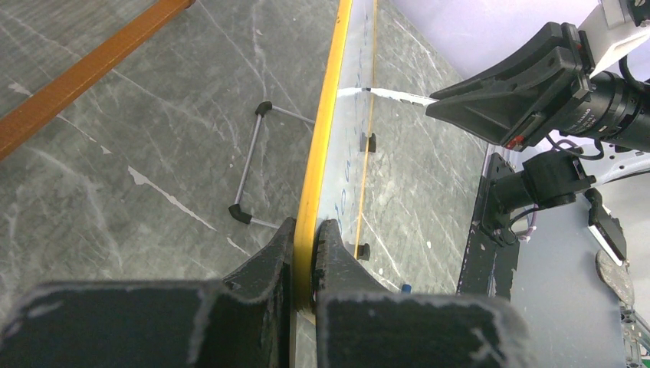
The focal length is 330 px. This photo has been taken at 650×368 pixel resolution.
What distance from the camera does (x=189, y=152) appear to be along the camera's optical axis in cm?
33.9

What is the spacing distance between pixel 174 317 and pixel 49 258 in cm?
30.1

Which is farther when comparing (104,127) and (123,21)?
(123,21)

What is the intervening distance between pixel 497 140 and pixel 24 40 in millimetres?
448

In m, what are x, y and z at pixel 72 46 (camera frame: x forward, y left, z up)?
(0.310, 0.238, 0.133)

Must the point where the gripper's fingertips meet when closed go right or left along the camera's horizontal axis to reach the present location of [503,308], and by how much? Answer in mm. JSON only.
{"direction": "right", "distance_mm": 24}

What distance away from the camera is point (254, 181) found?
0.367 m

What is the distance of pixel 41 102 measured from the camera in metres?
0.278

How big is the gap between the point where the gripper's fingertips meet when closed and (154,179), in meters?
0.226

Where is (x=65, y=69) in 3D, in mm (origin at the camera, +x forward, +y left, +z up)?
(300, 237, 107)

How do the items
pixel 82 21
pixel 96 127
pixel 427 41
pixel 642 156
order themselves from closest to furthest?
pixel 96 127 < pixel 82 21 < pixel 642 156 < pixel 427 41

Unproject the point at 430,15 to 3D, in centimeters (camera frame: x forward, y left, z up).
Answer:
(71.2, -23.1, 37.0)

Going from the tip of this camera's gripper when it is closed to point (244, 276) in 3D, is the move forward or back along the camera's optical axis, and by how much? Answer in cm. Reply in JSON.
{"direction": "back", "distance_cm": 6.8}

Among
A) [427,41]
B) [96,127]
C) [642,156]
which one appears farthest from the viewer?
[427,41]

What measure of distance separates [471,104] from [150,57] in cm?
33.2

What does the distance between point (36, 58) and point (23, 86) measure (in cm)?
3.0

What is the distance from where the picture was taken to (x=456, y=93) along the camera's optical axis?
0.324 m

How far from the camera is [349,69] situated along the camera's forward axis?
0.569ft

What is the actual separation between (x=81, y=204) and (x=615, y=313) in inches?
39.96

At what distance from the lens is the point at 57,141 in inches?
11.03

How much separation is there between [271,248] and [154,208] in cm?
24.6

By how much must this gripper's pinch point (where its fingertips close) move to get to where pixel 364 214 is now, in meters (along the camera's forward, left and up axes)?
(0.289, -0.060, -0.020)

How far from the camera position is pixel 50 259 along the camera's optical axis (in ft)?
0.831

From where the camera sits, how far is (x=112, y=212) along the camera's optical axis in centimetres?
28.5

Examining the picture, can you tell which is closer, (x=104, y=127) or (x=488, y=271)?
(x=104, y=127)

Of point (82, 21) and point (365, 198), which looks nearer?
point (82, 21)

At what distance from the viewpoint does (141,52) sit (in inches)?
13.58
